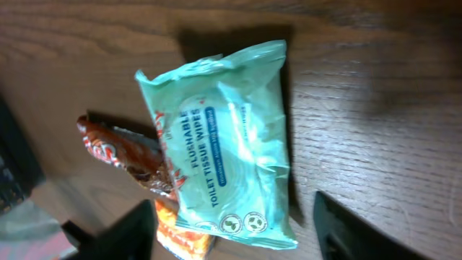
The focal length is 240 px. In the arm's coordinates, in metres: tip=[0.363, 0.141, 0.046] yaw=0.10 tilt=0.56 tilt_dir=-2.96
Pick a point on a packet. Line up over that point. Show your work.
Packet: at (214, 101)
Going straight down, the gripper lands at: (269, 165)
Offset right in the image: about -0.027 m
Offset up in the image: about 0.034 m
Image right, in the arm's axes = (cos(yaw), sin(yaw)) = (cos(0.10), sin(0.10)) = (0.995, 0.100)
Image up, in the arm's axes = (-sin(yaw), cos(yaw)) = (-0.100, 0.995)
Move = offset right * image right + offset up * image up = -0.027 * (0.995, 0.100) + 0.034 * (-0.100, 0.995) = (-0.030, 0.031) m
New position = tip + move = (0.363, 0.141) + (-0.030, 0.031) = (0.333, 0.172) m
Distance to move = sqrt((-0.030)^2 + 0.031^2) = 0.043 m
Lined up to begin with (within 0.02 m)? 0.043 >= 0.02, so no
